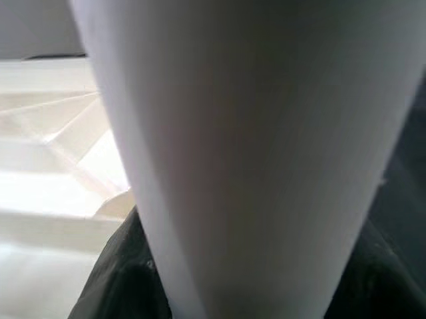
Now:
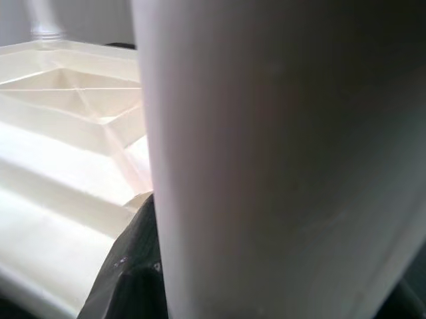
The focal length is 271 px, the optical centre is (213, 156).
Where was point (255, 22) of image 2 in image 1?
out of view
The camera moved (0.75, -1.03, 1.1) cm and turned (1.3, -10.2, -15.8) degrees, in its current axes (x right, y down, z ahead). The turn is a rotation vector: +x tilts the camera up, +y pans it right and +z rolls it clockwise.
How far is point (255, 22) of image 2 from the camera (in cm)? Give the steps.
Match in image 1: out of view, so can't triangulate
Estimated depth ≈ 4.3 cm
